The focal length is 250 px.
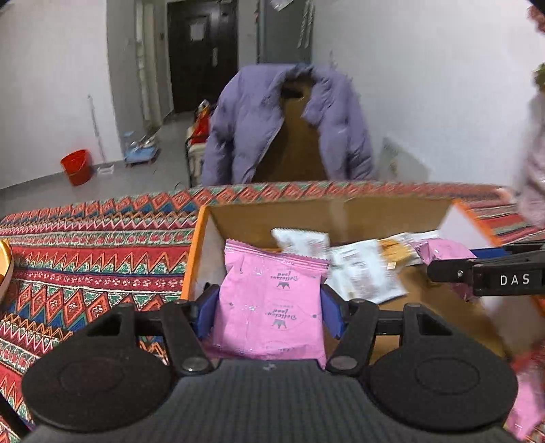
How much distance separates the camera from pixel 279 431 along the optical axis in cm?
3.8

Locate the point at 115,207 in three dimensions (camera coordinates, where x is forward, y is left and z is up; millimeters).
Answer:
(371, 262, 33)

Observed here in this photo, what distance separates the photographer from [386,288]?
9.18 inches

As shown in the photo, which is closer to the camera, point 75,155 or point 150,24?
point 75,155

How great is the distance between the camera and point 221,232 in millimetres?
276

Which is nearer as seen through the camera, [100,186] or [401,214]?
[401,214]

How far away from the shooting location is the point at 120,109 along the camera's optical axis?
2.038 m

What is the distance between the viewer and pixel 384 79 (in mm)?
1148

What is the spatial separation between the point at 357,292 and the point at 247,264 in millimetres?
134

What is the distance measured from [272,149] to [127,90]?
7.476 ft

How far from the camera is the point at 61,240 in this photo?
0.303 meters

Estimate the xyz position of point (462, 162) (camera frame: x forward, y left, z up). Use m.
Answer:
(0.736, -0.719, 0.244)

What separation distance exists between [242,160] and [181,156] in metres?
1.704

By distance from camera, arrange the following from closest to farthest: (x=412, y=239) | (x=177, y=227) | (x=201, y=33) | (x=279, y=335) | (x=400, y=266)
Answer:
(x=279, y=335)
(x=400, y=266)
(x=412, y=239)
(x=177, y=227)
(x=201, y=33)

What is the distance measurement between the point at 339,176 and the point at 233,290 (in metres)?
0.916

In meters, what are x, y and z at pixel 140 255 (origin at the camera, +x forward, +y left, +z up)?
(0.289, 0.164, -0.035)

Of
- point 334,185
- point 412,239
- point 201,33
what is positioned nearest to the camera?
point 412,239

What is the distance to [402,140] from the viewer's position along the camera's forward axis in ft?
3.630

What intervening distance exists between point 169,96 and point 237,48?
56.85 inches

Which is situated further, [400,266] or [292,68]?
[292,68]

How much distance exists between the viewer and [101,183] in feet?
6.634

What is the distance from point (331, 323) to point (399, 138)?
1.288 m

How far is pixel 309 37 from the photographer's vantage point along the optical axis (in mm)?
2112
